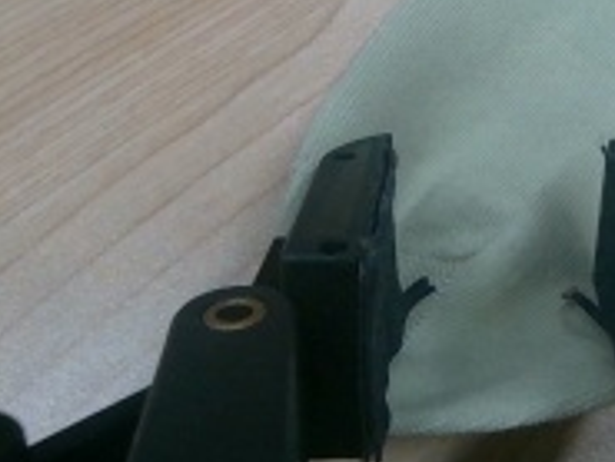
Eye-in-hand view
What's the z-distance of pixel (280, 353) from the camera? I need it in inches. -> 2.6
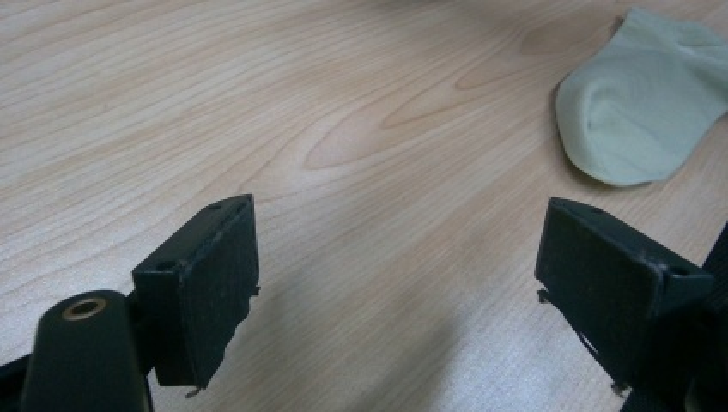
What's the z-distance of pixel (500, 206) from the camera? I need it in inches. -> 5.7
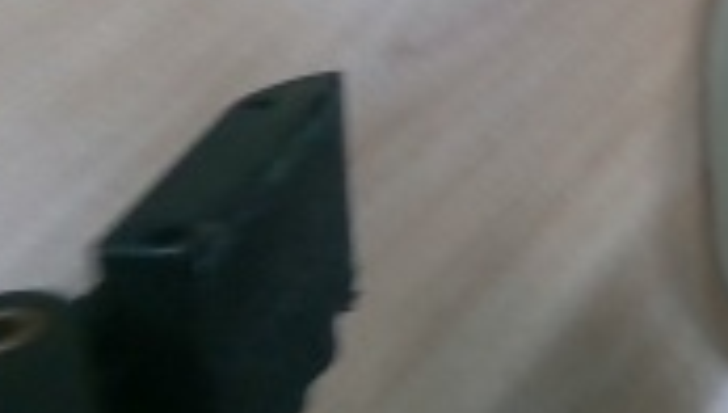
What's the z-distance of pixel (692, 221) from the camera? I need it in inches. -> 5.2
